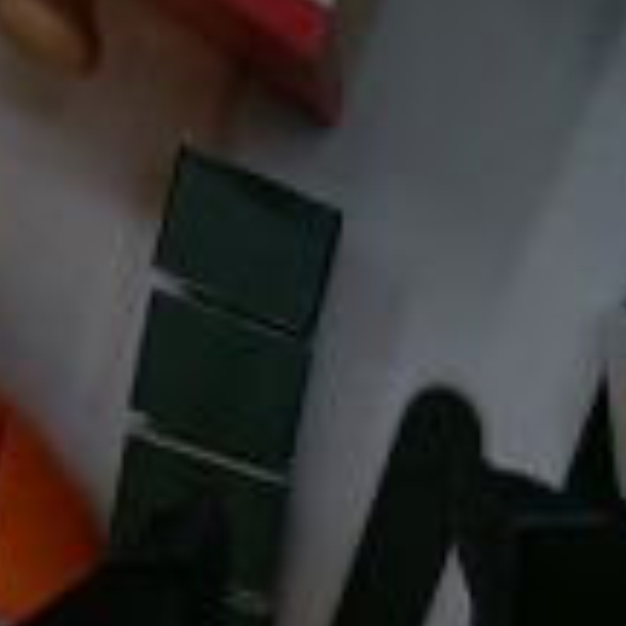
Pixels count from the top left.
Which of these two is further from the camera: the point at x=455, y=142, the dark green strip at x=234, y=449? point at x=455, y=142
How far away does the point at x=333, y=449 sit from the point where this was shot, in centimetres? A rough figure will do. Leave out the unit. 26
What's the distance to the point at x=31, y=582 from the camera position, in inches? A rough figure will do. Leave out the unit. 9
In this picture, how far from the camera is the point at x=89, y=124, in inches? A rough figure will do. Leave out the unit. 10
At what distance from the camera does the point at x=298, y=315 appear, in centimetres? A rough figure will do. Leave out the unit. 22
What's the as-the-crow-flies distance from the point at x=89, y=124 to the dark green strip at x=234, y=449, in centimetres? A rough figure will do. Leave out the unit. 9
